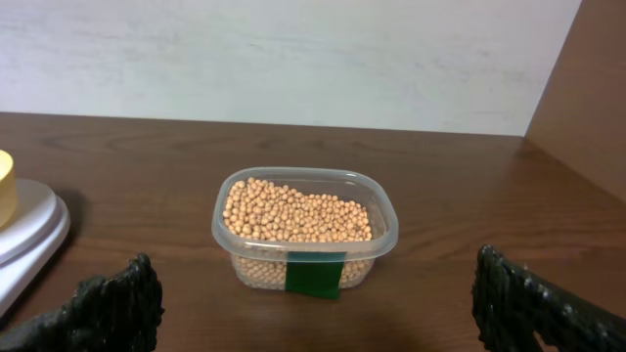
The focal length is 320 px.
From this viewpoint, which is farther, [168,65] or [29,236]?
[168,65]

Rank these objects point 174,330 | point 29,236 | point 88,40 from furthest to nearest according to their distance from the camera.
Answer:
point 88,40 > point 29,236 > point 174,330

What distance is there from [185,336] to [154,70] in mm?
458

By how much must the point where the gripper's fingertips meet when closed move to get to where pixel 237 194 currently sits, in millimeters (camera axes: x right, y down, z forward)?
(-65, -17, 189)

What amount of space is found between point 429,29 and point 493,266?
1.874 feet

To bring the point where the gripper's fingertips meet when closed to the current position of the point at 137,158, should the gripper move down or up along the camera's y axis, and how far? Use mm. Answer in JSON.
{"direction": "up", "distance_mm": 57}

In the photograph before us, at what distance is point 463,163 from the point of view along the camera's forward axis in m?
0.539

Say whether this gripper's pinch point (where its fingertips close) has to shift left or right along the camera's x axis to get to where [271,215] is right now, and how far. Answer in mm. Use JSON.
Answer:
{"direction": "left", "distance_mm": 33}

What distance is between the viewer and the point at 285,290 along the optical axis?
287 millimetres

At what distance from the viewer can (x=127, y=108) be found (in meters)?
0.568

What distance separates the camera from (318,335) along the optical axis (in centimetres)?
25.4

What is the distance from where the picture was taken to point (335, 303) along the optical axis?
0.919ft

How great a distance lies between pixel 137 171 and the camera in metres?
0.433

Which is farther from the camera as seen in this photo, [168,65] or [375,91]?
[375,91]

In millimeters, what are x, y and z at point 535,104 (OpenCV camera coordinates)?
(466, -145, 650)

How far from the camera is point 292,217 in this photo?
0.281 m

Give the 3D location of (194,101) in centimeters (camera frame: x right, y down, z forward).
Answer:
(-21.1, -13.3, 57.5)

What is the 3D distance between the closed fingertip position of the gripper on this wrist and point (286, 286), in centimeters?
19.4

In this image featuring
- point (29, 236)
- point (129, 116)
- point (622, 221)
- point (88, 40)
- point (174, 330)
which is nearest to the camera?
point (174, 330)

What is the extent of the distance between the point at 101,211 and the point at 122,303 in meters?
0.336

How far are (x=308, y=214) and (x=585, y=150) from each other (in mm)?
552

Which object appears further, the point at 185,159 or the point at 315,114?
the point at 315,114

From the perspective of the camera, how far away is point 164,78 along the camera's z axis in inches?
21.62

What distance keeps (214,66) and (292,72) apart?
0.136 m

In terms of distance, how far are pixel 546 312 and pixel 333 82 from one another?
556mm

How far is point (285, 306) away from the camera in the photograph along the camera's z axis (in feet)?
0.898

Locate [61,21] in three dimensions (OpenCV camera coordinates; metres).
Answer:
(-0.387, -0.238, 0.489)
